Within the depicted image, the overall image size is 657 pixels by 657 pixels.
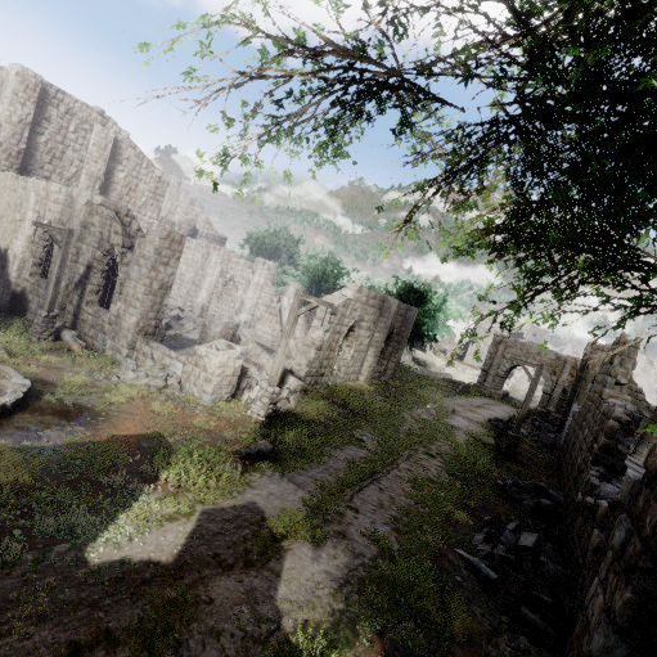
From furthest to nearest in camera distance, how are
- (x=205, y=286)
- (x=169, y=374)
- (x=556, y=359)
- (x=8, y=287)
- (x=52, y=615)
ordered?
(x=556, y=359) > (x=205, y=286) > (x=8, y=287) > (x=169, y=374) > (x=52, y=615)

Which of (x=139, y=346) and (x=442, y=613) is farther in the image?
(x=139, y=346)

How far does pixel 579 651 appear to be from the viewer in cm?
510

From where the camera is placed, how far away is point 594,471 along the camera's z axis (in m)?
11.6

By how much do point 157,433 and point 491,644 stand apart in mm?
8494

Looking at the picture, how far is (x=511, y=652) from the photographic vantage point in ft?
24.7

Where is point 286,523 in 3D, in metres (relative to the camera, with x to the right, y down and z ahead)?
(-0.92, 4.11, 8.59)

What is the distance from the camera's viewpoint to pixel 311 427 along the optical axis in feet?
50.8

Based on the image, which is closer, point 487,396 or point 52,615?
point 52,615

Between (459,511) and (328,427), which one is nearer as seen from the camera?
(459,511)

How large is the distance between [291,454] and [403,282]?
1093 inches

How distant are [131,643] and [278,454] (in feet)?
23.5

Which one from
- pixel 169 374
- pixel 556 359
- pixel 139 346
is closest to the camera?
pixel 169 374

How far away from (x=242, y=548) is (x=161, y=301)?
38.9ft

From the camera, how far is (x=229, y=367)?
47.2 feet

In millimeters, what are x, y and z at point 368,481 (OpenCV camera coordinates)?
(1131, 4548, 12339)

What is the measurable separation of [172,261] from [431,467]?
1283cm

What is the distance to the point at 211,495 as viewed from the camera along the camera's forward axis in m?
8.64

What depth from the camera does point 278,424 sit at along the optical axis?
43.2 feet

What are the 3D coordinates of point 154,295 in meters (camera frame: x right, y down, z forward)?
(-7.14, -1.36, 16.29)

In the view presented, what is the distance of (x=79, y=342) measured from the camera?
16.2 meters

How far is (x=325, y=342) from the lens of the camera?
21.0 metres

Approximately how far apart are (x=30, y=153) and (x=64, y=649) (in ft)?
93.1
